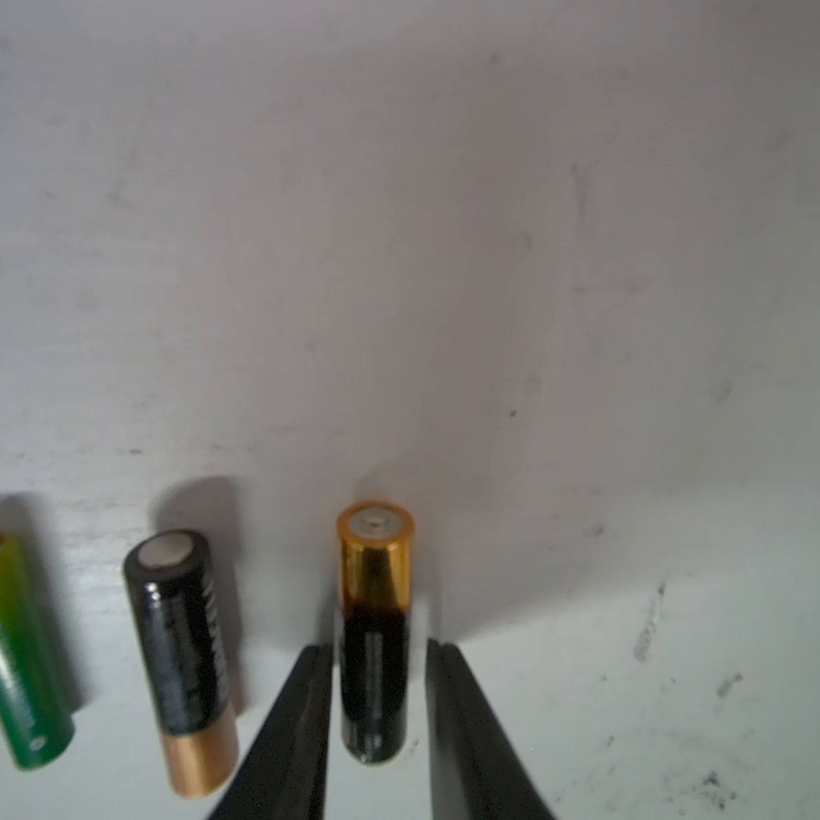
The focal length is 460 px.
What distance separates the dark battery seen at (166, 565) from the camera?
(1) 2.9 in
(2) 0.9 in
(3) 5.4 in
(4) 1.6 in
1
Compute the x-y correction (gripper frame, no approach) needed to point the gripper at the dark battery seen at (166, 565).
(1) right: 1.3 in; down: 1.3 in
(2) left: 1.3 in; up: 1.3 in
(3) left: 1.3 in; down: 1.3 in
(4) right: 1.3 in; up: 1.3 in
2
